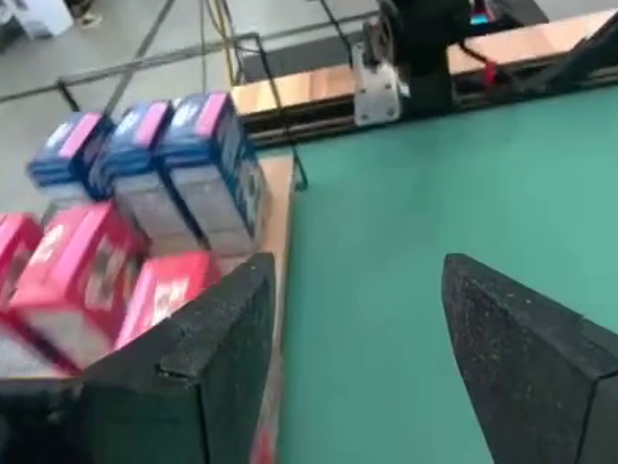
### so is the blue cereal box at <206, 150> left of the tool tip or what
yes

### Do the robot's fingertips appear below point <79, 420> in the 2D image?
No.

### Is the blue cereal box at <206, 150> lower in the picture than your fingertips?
No.

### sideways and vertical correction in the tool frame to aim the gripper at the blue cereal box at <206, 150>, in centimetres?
It's 8.6 cm left and 4.3 cm down in the gripper's frame.

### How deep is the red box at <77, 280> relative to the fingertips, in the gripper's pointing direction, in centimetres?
Around 15.8 cm to go.

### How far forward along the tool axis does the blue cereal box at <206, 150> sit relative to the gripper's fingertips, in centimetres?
Approx. 24.8 cm.

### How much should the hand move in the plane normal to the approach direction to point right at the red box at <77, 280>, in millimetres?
To line the gripper up with the red box at <77, 280> in its own frame, it should move 147 mm left and 95 mm down.

